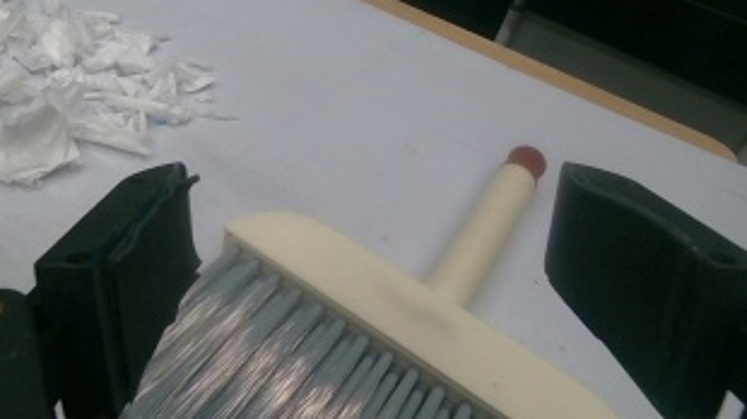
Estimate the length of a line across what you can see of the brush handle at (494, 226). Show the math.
Physical size: about 2.1 cm
Edges: (472, 212), (509, 236)
Apparent size = sqrt((509 - 472)^2 + (236 - 212)^2) = 44 px
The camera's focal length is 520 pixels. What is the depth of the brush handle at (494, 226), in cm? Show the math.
Depth = focal length * physical size / apparent size = 520 * 2.1 / 44 = 24.8 cm
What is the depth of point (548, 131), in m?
0.367
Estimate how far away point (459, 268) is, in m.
0.237
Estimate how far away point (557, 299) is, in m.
0.242
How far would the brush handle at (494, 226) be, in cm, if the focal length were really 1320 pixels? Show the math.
Depth = focal length * physical size / apparent size = 1320 * 2.1 / 44 = 63.0 cm
